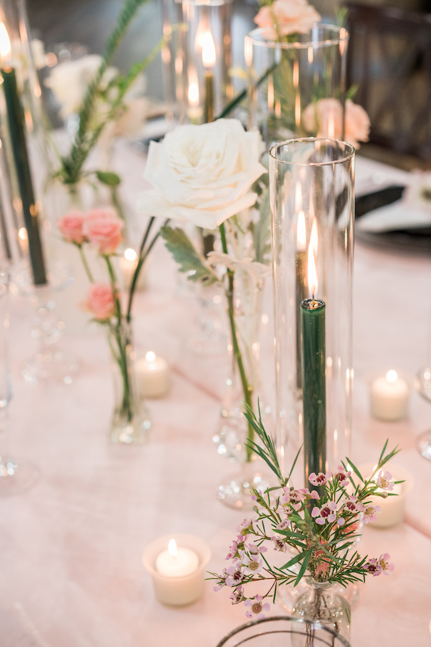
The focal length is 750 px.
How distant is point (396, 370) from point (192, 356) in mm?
316

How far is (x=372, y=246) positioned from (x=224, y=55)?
0.45m

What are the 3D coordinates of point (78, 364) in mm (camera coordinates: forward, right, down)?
(1183, -217, 65)

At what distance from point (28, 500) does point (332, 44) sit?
2.21ft

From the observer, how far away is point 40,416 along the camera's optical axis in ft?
3.51

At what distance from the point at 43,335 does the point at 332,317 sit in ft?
2.24

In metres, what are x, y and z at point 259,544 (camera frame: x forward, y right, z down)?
(0.58, 0.03, 0.17)

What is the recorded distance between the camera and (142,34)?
5757mm

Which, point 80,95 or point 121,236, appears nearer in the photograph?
point 121,236

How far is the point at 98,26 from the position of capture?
5.78m

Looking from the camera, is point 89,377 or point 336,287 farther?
point 89,377

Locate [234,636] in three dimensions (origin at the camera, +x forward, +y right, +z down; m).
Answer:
(0.54, 0.01, 0.22)

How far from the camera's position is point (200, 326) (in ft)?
4.11

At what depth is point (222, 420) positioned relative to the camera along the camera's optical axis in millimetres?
899

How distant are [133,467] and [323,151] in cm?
48

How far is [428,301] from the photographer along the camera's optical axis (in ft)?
4.09

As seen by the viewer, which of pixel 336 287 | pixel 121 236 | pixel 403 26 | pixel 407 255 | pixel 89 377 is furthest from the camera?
pixel 403 26

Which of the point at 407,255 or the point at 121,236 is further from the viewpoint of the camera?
the point at 407,255

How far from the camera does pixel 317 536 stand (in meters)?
0.57

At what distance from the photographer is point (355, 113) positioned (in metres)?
1.00

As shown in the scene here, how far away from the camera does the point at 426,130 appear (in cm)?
241

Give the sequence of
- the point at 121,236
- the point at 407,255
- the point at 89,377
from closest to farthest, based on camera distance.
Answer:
the point at 121,236 < the point at 89,377 < the point at 407,255

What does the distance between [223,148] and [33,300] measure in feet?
2.04
